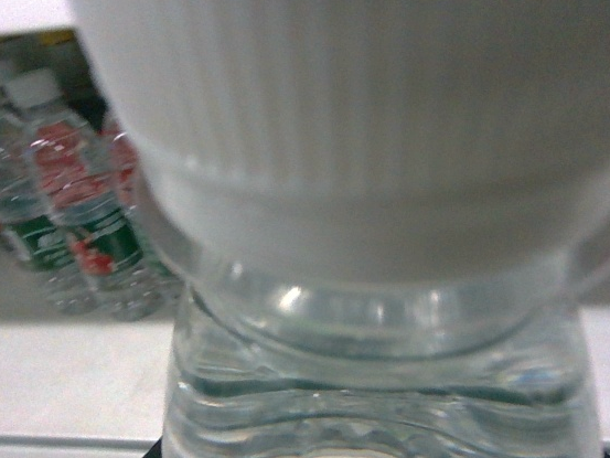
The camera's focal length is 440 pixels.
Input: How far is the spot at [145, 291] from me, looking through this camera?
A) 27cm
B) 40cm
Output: B)
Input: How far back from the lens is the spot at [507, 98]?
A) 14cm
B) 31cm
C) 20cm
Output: C)
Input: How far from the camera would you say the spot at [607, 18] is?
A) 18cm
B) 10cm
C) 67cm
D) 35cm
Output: A)
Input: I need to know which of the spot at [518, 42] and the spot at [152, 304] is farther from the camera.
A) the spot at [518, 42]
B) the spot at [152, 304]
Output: B)
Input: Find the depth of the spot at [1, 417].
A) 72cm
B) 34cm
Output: B)
